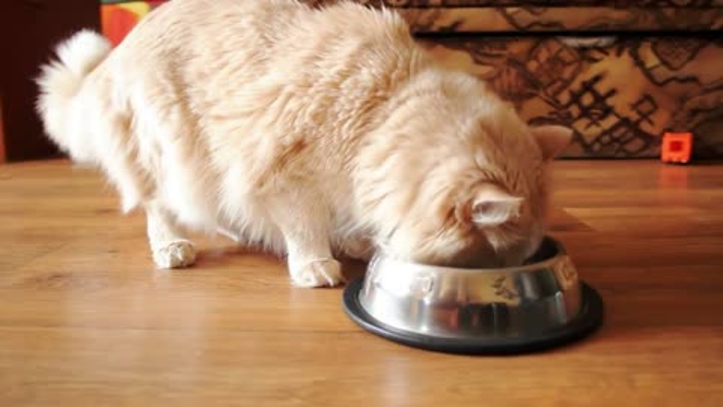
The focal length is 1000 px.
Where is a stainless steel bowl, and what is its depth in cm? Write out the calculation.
Pixel: (478, 303)
Edge pixels: (345, 303), (601, 303)
Size in pixels = 601 - 345 = 256 px
Actual size ≈ 21.0 cm
Distance = focal length × actual size / size in pixels = 1000 × 21.0 / 256 = 82.0 cm
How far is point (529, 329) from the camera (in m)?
0.82
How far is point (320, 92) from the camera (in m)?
0.96
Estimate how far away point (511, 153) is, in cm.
89.2
